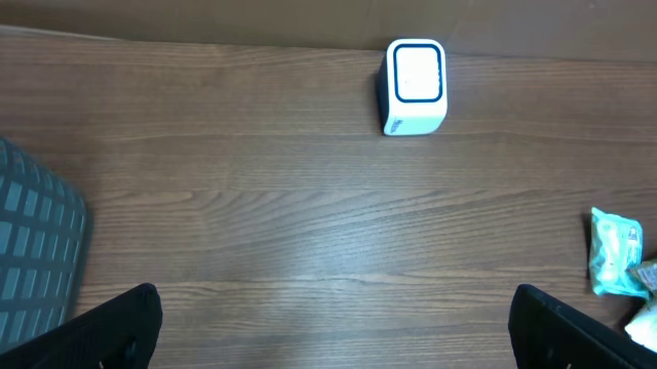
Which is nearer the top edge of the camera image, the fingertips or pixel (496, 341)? the fingertips
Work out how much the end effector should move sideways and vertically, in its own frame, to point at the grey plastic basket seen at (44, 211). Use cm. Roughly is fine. left 28 centimeters / down 10 centimeters
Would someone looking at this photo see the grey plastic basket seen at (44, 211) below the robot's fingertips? no
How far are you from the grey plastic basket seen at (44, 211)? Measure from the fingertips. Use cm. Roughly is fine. 37 centimeters
